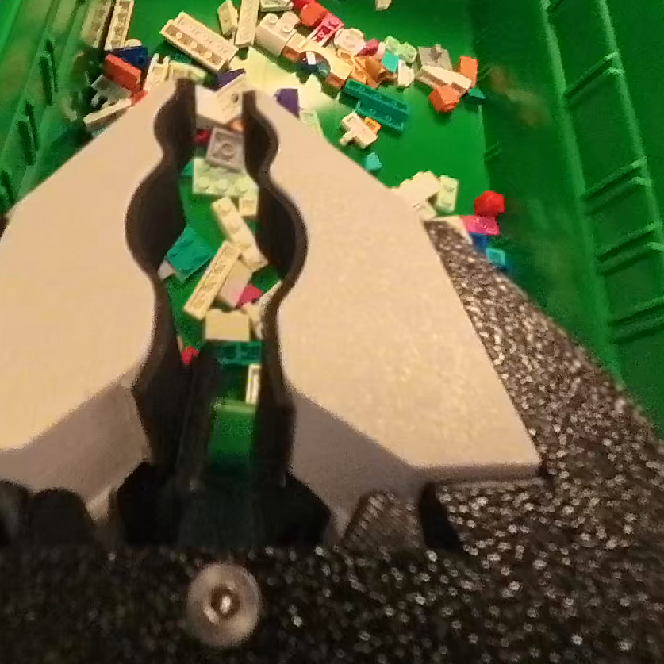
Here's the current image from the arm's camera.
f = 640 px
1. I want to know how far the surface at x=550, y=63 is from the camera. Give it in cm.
Maybe 26.8 cm.
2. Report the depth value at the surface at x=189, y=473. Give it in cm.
19.2 cm.
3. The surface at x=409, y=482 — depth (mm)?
I'd estimate 71 mm.
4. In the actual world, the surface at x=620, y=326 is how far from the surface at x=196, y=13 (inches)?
Looks like 8.4 in.
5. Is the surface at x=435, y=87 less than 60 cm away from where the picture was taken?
yes
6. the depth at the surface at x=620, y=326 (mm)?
The depth is 233 mm.
